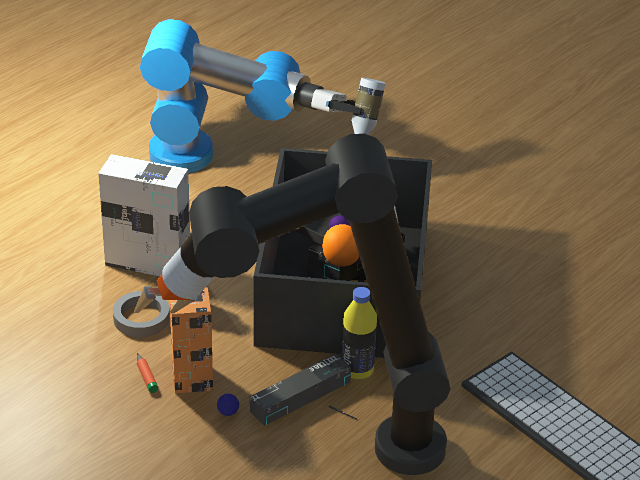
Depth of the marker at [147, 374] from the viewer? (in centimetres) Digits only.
303
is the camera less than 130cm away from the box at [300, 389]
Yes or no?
No.
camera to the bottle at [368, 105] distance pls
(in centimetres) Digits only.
343
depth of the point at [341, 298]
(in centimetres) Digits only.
302
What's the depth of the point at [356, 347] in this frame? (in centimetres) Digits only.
301
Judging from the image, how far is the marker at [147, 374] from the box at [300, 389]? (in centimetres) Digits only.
28
